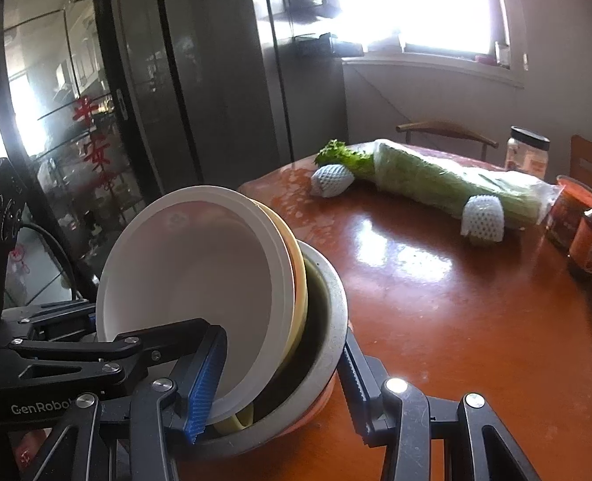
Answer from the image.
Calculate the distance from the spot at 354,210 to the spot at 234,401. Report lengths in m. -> approximately 0.360 m
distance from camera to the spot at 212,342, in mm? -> approximately 99 mm
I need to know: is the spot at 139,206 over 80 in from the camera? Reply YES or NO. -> NO
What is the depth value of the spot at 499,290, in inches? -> approximately 9.8 in
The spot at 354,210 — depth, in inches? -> approximately 16.1 in
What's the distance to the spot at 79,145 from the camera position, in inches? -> approximately 41.7 in
